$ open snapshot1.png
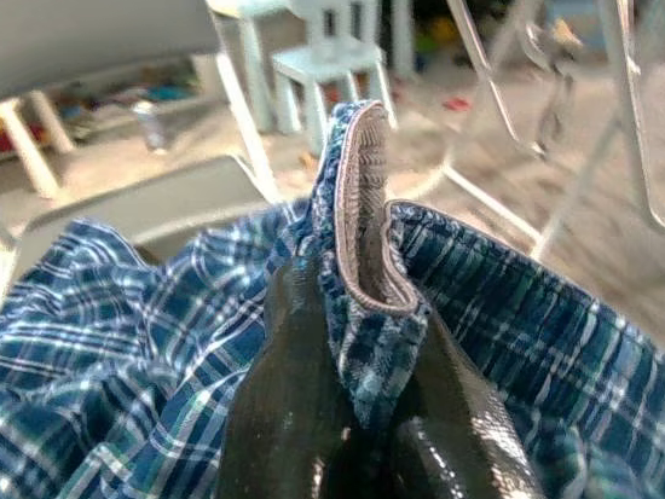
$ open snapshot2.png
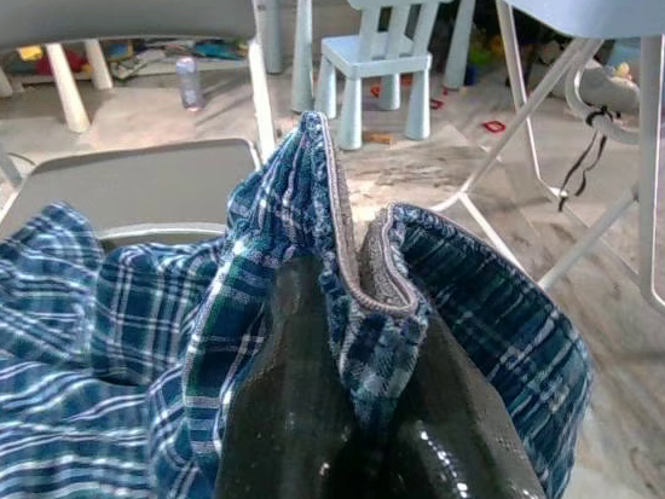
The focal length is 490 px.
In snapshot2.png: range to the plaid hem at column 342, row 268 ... 7 cm.
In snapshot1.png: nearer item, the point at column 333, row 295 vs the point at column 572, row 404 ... The point at column 333, row 295.
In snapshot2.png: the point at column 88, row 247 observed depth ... 31 cm.
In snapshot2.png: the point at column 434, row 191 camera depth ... 146 cm.
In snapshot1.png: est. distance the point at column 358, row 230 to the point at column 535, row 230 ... 116 cm.
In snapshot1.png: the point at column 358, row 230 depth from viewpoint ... 7 cm.
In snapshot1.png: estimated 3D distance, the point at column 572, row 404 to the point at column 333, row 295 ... 8 cm.
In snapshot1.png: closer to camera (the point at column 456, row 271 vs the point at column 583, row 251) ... The point at column 456, row 271.
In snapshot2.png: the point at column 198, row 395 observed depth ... 11 cm.
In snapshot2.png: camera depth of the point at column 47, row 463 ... 18 cm.
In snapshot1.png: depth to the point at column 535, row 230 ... 113 cm.
